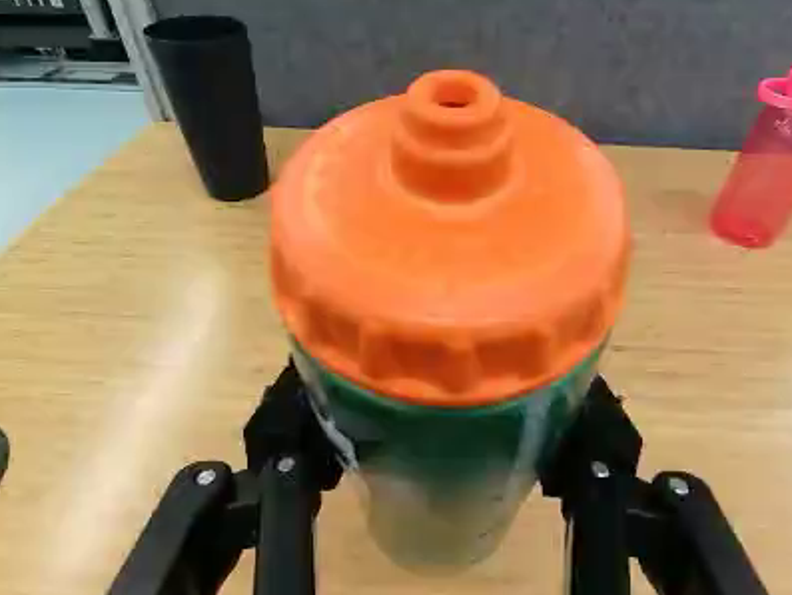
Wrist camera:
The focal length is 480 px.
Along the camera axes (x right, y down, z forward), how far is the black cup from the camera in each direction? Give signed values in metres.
(-0.204, -0.179, 0.397)
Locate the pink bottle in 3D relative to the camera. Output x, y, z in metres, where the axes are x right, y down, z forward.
(0.297, -0.102, 0.404)
